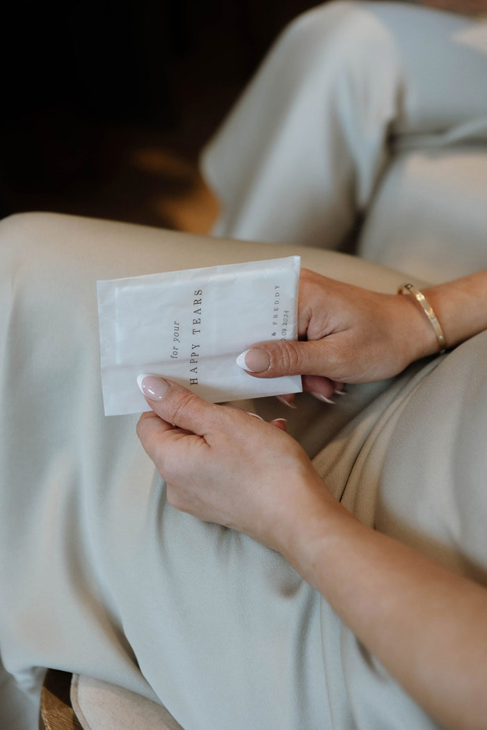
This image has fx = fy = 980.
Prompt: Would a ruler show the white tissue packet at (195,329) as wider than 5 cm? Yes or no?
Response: Yes

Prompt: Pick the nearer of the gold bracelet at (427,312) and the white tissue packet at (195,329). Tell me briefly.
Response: The white tissue packet is closer.

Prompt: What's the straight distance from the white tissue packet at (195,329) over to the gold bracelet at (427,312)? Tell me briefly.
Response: Around 17.3 cm, point to point.

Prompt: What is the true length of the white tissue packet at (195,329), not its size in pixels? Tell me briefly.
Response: I'd say 10.9 cm.

